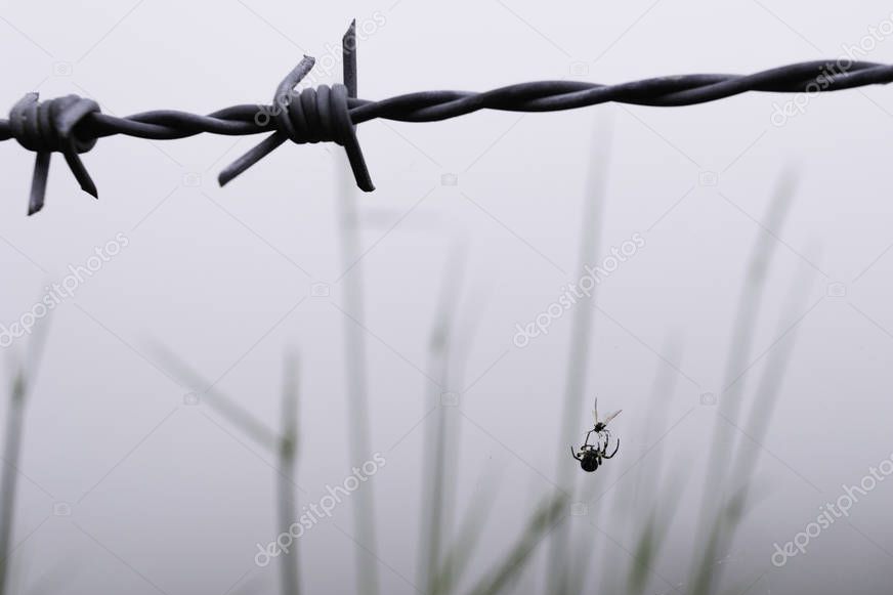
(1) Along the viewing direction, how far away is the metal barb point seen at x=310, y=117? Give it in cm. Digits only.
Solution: 24.7
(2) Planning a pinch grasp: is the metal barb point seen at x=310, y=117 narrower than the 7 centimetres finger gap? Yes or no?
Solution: Yes.
